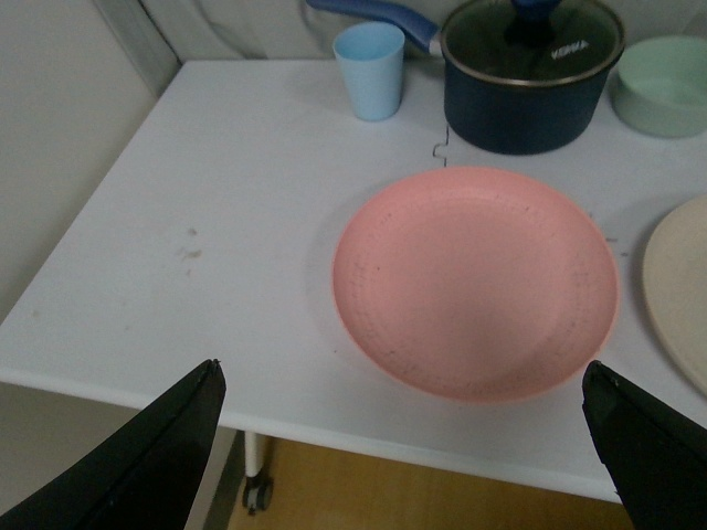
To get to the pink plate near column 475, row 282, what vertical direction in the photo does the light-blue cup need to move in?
Down

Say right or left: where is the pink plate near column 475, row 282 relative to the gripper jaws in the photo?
Right

